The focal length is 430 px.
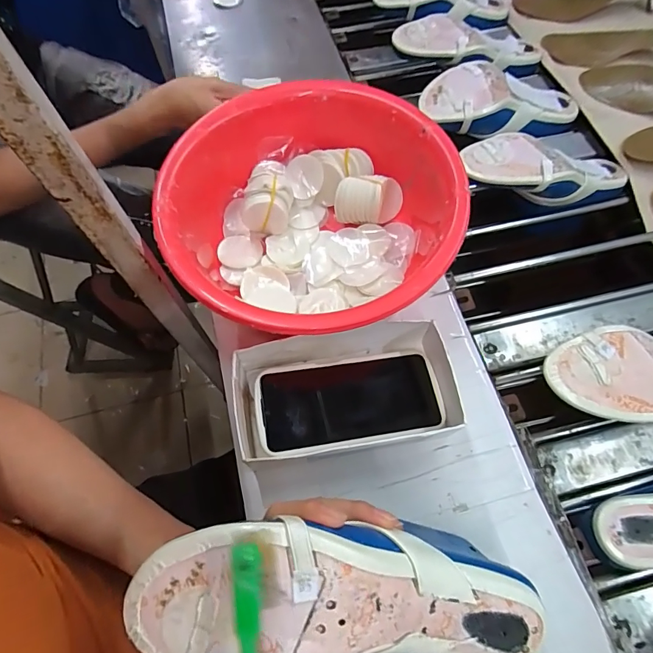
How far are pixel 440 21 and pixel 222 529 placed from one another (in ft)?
2.333

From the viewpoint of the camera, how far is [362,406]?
38.3 cm

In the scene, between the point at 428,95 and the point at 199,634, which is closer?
the point at 199,634

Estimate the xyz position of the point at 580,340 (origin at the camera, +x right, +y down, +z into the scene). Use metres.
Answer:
(0.243, 0.013, 0.406)

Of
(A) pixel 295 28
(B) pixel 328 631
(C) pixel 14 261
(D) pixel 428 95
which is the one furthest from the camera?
(C) pixel 14 261

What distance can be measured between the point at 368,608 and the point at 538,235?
2.183 ft

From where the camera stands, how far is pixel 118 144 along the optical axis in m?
0.522

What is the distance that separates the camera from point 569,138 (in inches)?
23.90

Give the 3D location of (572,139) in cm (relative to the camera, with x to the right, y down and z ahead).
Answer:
(35.0, -26.7, 60.6)

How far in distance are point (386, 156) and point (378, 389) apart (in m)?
0.260

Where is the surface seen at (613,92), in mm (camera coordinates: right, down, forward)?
(438, -357, 649)

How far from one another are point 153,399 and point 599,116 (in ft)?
3.936

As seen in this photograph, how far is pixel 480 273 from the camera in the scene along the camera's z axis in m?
0.522

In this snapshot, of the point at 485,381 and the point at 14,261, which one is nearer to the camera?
the point at 485,381

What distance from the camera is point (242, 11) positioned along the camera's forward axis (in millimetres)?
719

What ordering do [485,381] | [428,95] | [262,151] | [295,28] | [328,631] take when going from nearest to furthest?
[328,631] < [485,381] < [262,151] < [428,95] < [295,28]

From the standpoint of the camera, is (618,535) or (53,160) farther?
(618,535)

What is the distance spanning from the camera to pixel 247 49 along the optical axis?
677 mm

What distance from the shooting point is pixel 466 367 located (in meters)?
0.429

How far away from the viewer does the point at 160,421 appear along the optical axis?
3.981 ft

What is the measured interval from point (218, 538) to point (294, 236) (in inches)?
13.26

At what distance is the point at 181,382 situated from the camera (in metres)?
1.264

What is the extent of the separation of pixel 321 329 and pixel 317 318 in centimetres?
1.0
